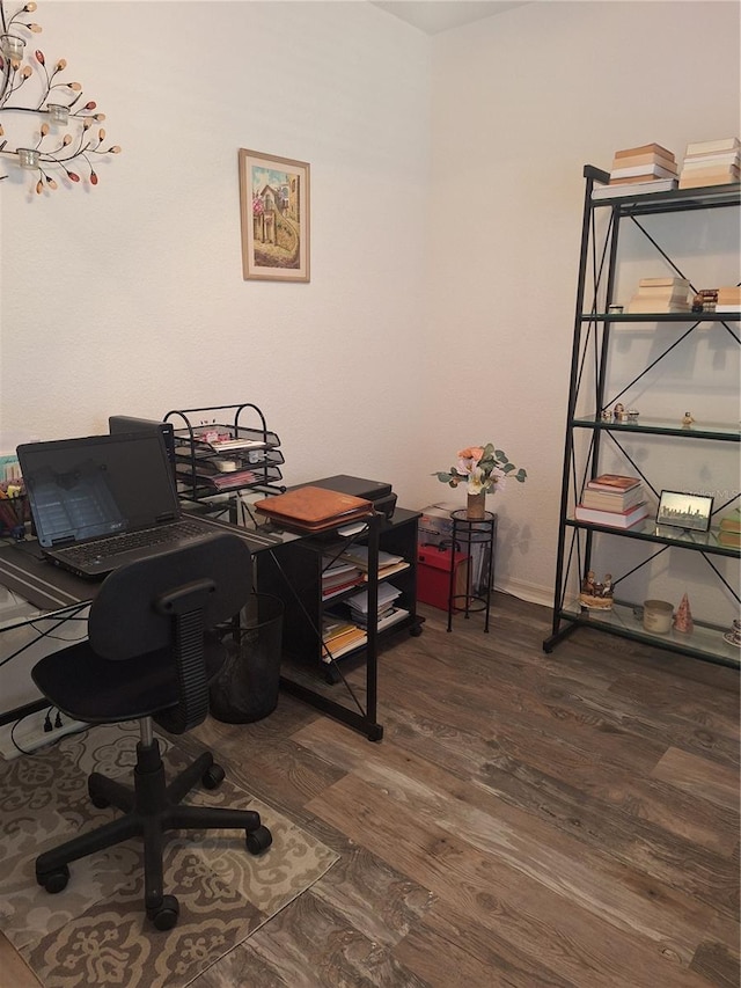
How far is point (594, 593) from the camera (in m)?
2.92
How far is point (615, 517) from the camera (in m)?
2.74
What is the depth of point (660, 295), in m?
2.53
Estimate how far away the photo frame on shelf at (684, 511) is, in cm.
269.2
